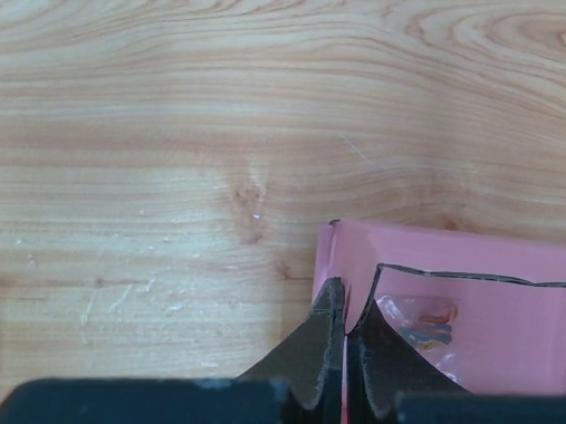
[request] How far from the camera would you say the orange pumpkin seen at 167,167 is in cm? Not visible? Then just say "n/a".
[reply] n/a
